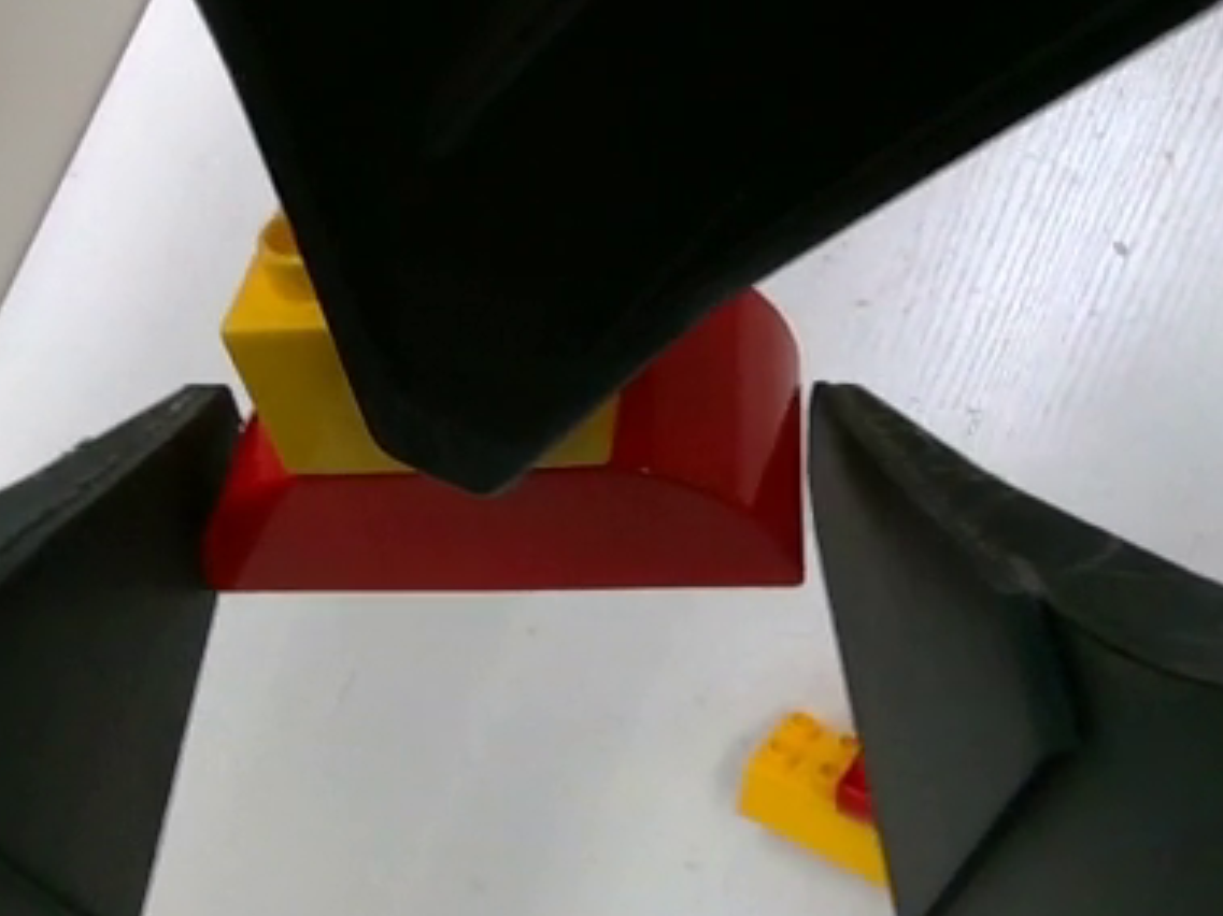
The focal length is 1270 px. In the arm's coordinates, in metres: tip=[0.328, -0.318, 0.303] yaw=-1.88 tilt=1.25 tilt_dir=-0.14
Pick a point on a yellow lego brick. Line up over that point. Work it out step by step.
Yellow lego brick: at (279, 343)
Where the gripper would land: (515, 410)
Gap right in the picture ~ 0.003 m
Gap up in the picture ~ -0.003 m
Picture right, in the arm's axes = (cos(yaw), sin(yaw)) = (cos(-1.88), sin(-1.88)) = (-0.304, -0.953)
Picture up, in the arm's axes = (-sin(yaw), cos(yaw)) = (0.953, -0.304)
Move = gap right * picture right + gap up * picture up = 0.003 * (-0.304, -0.953) + (-0.003) * (0.953, -0.304) = (-0.004, -0.002) m
Target = tip + move = (0.328, -0.318) + (-0.004, -0.002) = (0.324, -0.320) m
Length of the move = sqrt((-0.004)**2 + (-0.002)**2) = 0.004 m
Lined up before the move (within 0.02 m)? 0.004 < 0.02, so yes
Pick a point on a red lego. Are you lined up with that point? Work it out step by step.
Red lego: at (695, 495)
Where the gripper would land: (515, 410)
Gap right in the picture ~ 0.029 m
Gap up in the picture ~ -0.014 m
Picture right, in the arm's axes = (cos(yaw), sin(yaw)) = (cos(-1.88), sin(-1.88)) = (-0.304, -0.953)
Picture up, in the arm's axes = (-sin(yaw), cos(yaw)) = (0.953, -0.304)
Move = gap right * picture right + gap up * picture up = 0.029 * (-0.304, -0.953) + (-0.014) * (0.953, -0.304) = (-0.022, -0.023) m
Target = tip + move = (0.328, -0.318) + (-0.022, -0.023) = (0.306, -0.341) m
Length of the move = sqrt((-0.022)**2 + (-0.023)**2) = 0.032 m
Lined up (within 0.02 m)? 0.032 >= 0.02, so no
